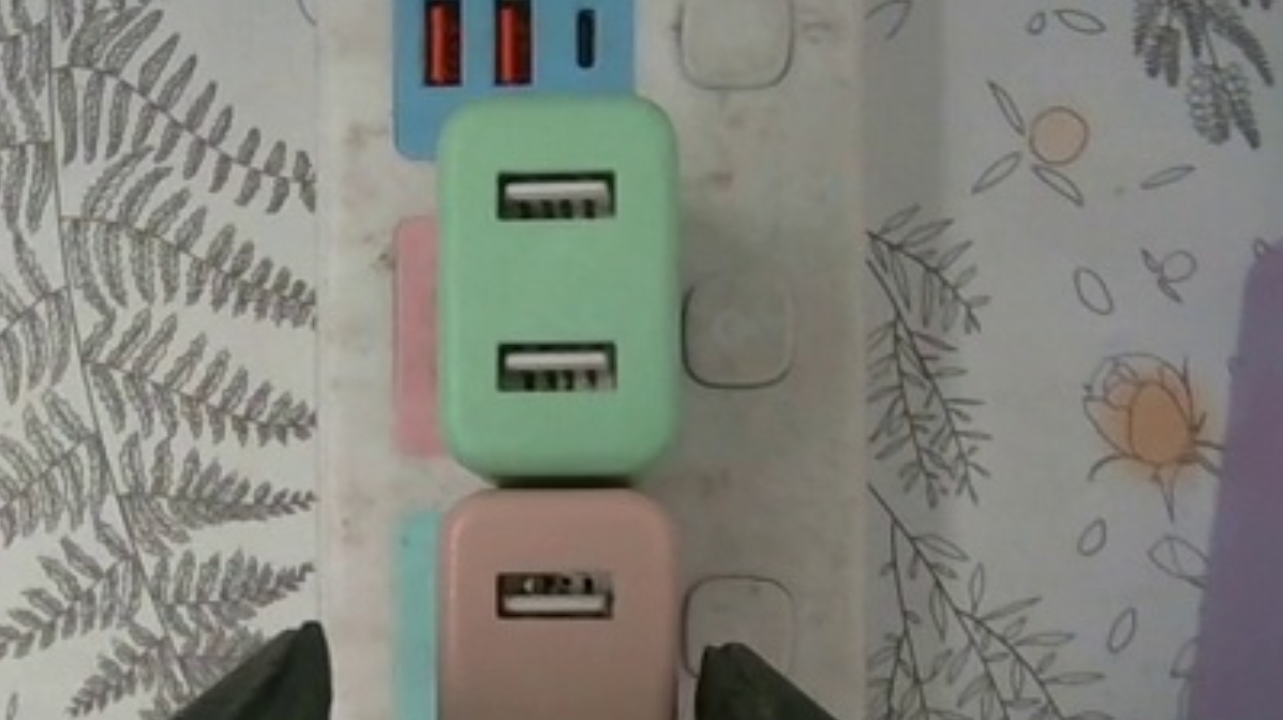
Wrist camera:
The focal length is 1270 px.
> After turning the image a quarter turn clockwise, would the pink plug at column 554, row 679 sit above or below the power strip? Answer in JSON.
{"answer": "above"}
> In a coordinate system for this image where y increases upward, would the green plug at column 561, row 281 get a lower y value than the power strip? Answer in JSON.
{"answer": "yes"}
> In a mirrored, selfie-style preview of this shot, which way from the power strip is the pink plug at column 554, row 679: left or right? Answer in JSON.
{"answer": "right"}
